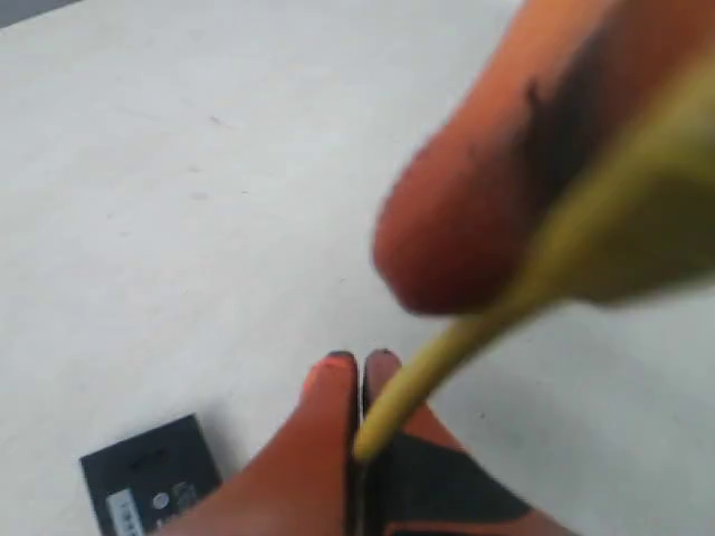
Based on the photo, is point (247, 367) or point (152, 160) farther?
point (152, 160)

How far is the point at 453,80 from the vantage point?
1.817 ft

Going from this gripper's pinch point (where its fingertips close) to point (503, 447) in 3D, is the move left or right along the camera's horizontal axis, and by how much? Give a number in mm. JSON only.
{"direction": "right", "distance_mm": 83}

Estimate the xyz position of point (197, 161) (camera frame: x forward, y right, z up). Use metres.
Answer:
(0.399, -0.115, 0.059)

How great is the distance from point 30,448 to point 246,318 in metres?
0.12

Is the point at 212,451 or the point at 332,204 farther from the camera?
the point at 332,204

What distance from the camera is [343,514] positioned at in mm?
64

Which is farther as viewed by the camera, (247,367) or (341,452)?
(247,367)

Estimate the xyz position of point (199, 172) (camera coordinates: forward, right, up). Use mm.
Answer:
(393, -112, 50)

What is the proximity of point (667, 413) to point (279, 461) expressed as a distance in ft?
1.22

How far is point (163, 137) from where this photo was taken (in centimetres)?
40.5

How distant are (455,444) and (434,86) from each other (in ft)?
1.63

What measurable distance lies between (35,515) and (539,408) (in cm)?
27.3

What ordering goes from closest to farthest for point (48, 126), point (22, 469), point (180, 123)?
point (22, 469) < point (48, 126) < point (180, 123)

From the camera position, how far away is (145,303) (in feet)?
1.05

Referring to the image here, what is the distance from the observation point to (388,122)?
1.591 ft

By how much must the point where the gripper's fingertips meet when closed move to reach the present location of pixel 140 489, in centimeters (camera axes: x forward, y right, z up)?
(12.0, -9.5, -7.5)

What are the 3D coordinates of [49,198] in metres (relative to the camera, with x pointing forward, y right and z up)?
(0.348, -0.192, 0.028)

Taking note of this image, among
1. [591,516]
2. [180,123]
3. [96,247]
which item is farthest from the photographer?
[180,123]

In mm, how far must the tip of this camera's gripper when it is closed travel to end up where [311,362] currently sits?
208

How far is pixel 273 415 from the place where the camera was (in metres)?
0.30

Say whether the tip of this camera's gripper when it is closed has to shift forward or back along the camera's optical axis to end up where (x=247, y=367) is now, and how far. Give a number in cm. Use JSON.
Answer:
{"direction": "forward", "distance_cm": 19.0}

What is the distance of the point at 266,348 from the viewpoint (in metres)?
0.32

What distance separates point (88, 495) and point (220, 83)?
0.32 meters

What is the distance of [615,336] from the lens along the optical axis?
39.6cm

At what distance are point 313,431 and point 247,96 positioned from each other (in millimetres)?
413

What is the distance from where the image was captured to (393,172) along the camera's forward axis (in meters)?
0.45
